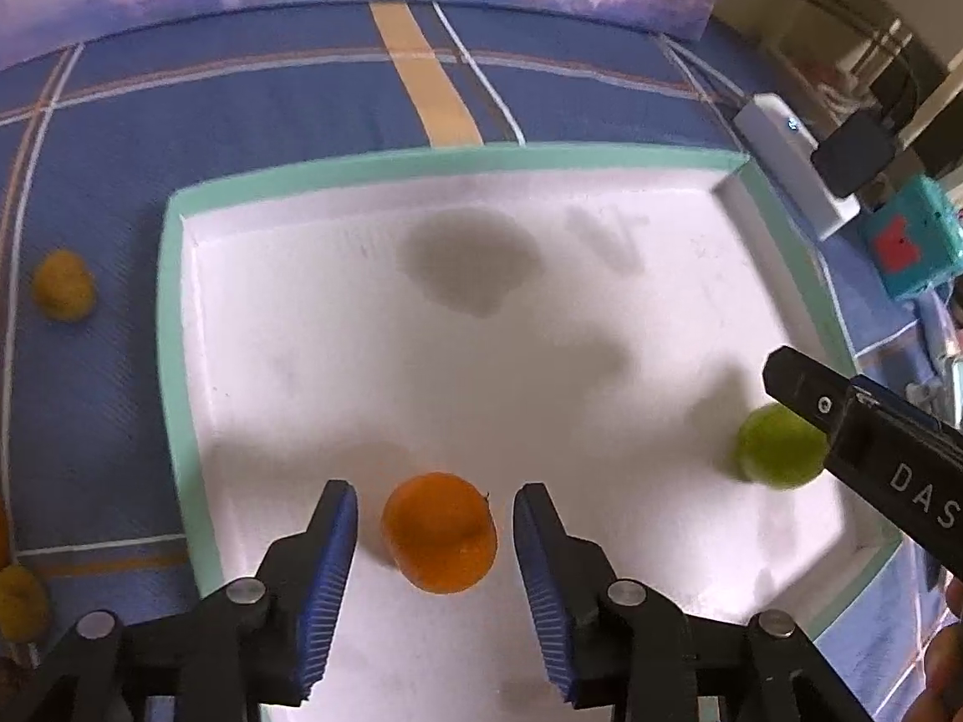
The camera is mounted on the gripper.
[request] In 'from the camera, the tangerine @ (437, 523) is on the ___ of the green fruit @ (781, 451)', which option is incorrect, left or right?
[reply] right
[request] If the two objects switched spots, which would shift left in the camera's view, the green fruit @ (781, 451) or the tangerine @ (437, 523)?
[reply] the green fruit
